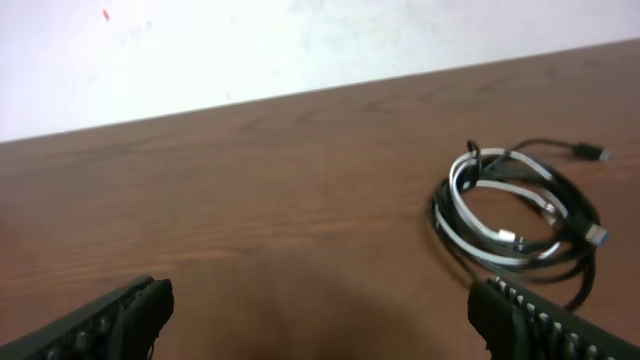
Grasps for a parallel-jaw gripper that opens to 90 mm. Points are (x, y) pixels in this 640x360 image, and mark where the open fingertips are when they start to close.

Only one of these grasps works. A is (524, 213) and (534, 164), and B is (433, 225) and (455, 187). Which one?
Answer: A

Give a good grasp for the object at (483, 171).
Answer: [[435, 177], [495, 192]]

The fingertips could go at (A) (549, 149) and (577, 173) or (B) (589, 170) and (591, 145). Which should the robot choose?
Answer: B

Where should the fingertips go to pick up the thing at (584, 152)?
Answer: [[550, 151], [629, 163]]

